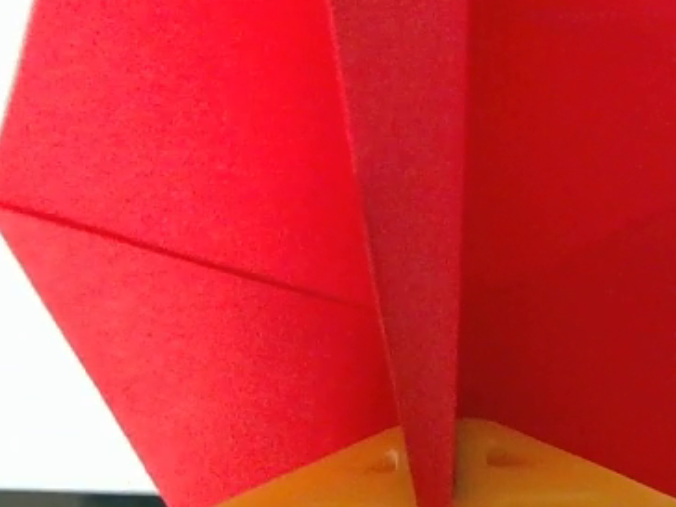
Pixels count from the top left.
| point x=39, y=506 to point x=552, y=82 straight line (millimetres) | 98 |
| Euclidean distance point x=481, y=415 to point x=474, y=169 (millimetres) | 32 |
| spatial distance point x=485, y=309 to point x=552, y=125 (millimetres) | 25 |
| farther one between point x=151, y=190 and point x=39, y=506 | point x=39, y=506 |
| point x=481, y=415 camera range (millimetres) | 97 |
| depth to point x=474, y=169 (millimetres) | 94 |
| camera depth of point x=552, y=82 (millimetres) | 91 |
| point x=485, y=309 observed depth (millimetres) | 96 |
